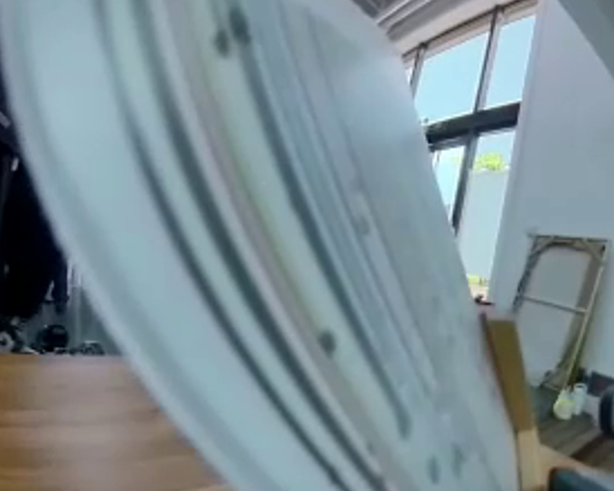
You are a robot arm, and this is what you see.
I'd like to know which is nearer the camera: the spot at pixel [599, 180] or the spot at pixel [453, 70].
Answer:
The spot at pixel [599, 180]
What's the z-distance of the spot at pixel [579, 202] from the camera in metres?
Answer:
2.10 m
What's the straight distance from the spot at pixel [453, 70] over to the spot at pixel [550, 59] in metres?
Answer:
1.94 m
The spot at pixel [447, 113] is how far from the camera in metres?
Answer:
4.34 m
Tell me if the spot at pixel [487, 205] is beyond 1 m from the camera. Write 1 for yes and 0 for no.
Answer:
1
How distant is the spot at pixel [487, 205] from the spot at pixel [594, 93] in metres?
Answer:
1.64 m
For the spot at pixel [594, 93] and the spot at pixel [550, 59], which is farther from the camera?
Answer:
The spot at pixel [550, 59]
